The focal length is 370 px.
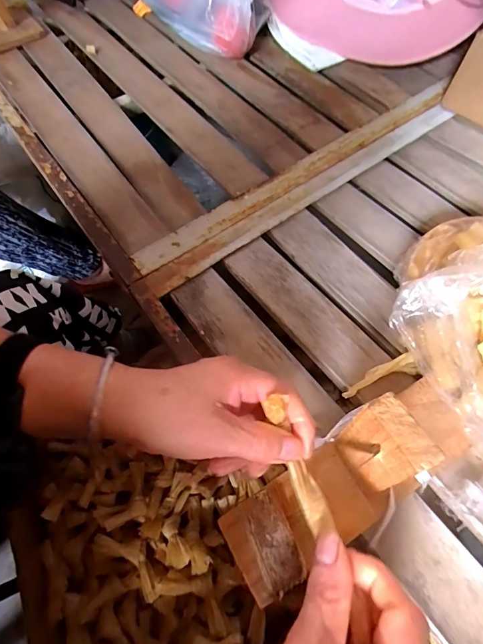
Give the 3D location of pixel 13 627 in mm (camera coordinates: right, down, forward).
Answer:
(-337, 444, 578)

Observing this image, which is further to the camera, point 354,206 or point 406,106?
point 406,106

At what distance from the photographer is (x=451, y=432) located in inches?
12.83

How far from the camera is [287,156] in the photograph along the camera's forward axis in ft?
1.672

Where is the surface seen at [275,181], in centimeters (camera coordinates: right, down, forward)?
(4.4, -18.8, 48.4)

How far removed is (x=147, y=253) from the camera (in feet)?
1.388

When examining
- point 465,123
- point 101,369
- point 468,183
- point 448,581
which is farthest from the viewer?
point 465,123

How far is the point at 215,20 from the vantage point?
0.577 m

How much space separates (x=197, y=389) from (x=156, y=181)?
13.64 inches

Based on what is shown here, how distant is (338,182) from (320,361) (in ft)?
0.842

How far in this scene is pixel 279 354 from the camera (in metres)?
0.377

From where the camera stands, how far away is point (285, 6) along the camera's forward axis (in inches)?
24.87

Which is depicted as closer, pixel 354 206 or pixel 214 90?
pixel 354 206

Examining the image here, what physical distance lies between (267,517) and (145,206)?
1.198 feet

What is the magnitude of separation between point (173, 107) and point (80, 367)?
48.1 cm

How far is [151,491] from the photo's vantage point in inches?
17.87

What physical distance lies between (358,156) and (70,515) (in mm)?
584

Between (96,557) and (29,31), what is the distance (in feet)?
2.562

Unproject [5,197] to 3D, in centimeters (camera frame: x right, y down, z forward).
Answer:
(-35.3, -18.6, 51.5)

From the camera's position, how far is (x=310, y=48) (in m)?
0.609

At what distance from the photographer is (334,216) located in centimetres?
46.6

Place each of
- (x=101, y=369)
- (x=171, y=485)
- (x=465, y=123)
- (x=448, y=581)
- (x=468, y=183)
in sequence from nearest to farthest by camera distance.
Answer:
(x=101, y=369), (x=448, y=581), (x=171, y=485), (x=468, y=183), (x=465, y=123)

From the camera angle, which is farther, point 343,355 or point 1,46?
point 1,46
